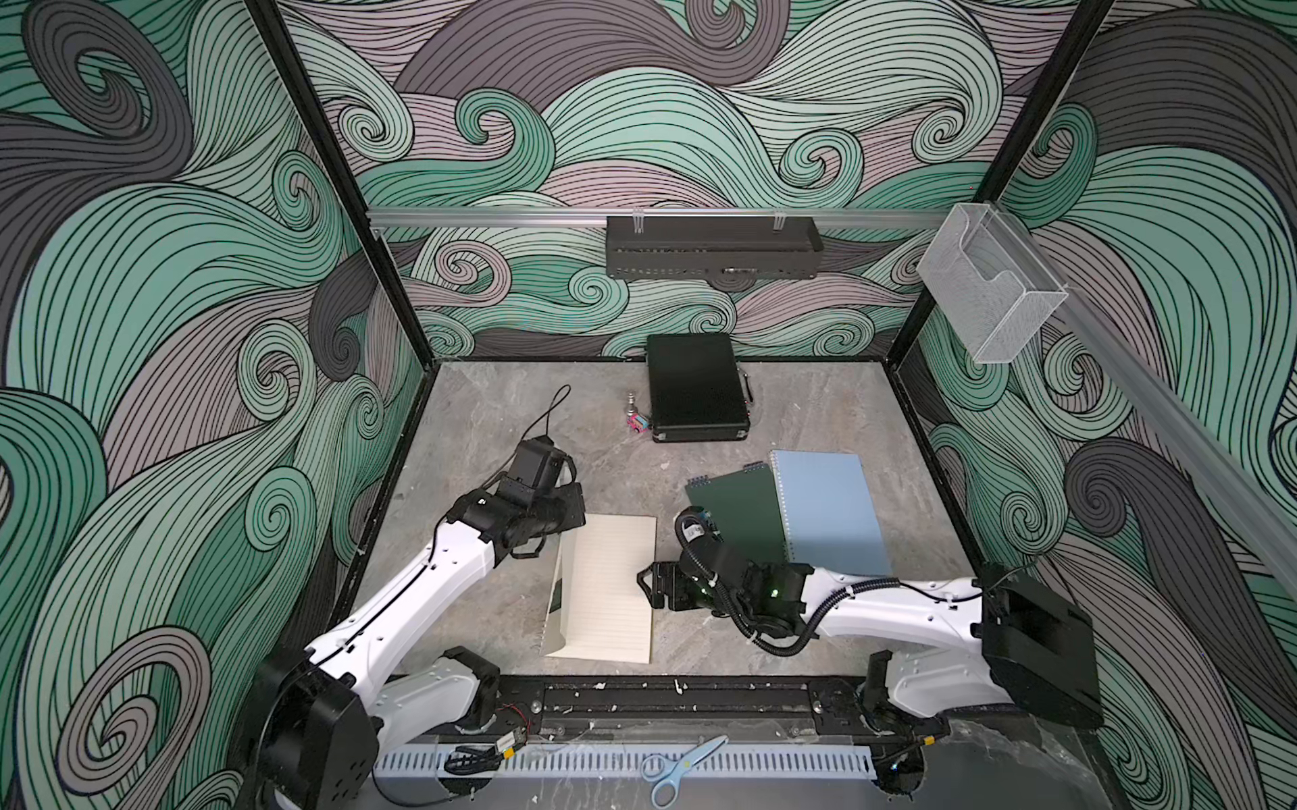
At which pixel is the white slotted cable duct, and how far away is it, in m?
(846, 759), 0.710 m
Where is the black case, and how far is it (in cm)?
(694, 381), 111.8 cm
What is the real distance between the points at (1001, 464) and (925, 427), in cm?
24.2
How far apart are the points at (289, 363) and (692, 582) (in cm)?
71.7
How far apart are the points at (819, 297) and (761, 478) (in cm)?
45.2
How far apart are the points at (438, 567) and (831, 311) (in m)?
1.022
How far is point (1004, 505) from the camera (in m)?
0.915
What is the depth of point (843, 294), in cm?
114.4
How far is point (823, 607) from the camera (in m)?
0.538
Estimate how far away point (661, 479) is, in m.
1.016
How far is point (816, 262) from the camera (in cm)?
90.7
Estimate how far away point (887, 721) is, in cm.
63.8
